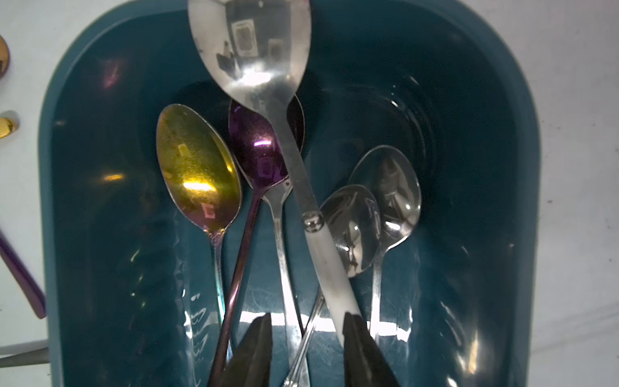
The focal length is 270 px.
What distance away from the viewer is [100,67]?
0.100 m

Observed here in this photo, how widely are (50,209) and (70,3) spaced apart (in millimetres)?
138

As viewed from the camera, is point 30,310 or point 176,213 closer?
point 176,213

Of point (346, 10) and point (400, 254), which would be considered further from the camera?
point (400, 254)

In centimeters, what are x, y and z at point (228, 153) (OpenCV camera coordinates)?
(-3.9, -1.8, 13.0)

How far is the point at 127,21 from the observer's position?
90 mm

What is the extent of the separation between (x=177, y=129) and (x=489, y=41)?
0.399ft

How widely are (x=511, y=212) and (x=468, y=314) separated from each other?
46 mm

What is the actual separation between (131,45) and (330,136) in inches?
3.62

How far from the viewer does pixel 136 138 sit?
0.128m

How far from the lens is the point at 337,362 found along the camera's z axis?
0.158 metres

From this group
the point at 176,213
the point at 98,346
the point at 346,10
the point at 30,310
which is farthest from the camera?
the point at 30,310

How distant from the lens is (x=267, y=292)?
0.160m

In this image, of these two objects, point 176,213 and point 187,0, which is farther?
point 176,213

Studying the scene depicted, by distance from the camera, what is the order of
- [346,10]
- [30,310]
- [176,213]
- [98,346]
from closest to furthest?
[346,10]
[98,346]
[176,213]
[30,310]

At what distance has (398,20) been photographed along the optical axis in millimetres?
86

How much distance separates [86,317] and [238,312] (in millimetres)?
72

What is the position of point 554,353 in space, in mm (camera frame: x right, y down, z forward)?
(123, 74, 143)

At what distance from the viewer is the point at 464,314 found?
0.109m

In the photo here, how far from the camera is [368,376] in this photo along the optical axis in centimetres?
7.1

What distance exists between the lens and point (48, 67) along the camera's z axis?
0.167 m

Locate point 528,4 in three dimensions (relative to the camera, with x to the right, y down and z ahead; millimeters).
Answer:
(102, -83, 123)

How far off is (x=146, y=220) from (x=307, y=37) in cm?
11.7
